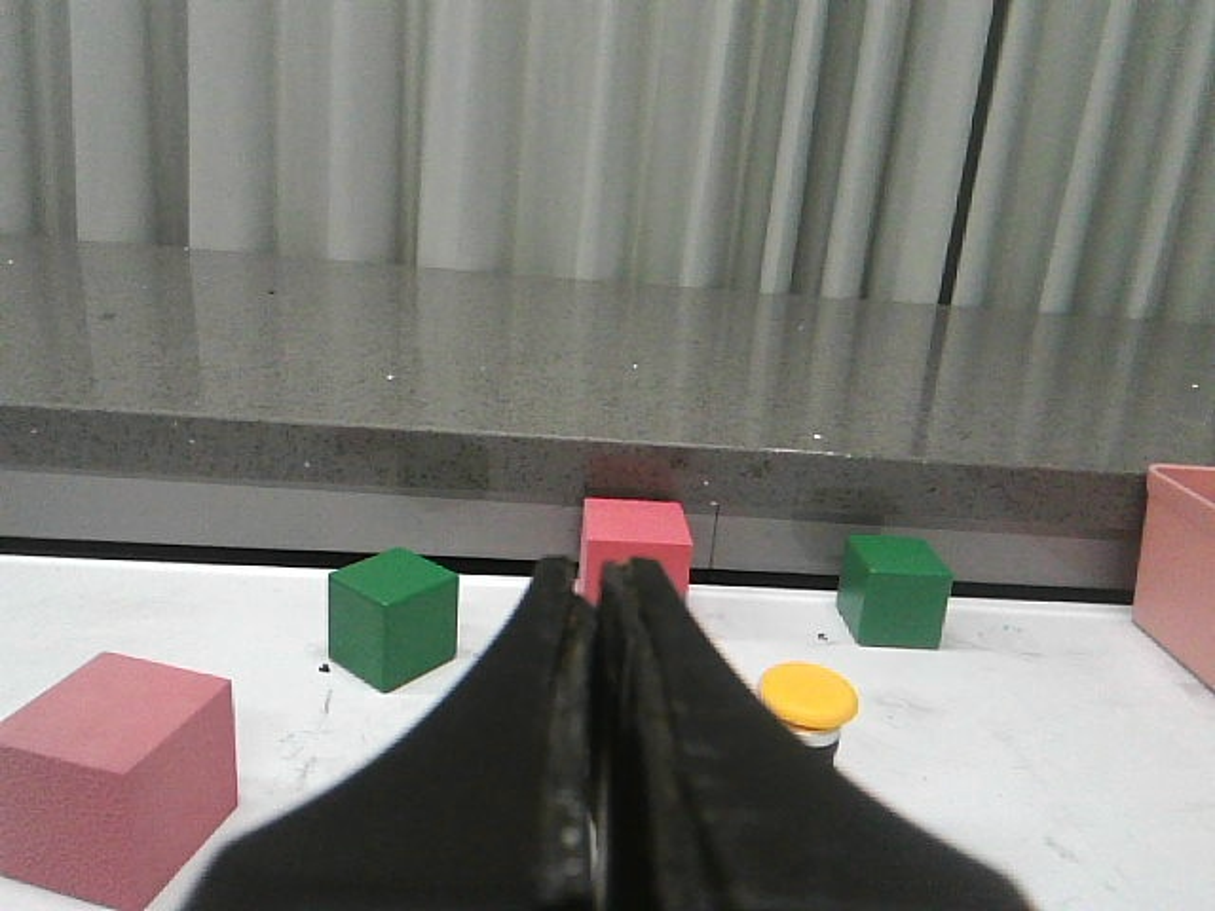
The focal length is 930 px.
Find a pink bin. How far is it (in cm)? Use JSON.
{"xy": [1174, 587], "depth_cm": 54.9}
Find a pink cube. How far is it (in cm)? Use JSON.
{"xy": [120, 758], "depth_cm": 31.8}
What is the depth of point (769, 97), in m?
1.137
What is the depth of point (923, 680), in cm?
51.2
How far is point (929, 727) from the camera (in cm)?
47.0
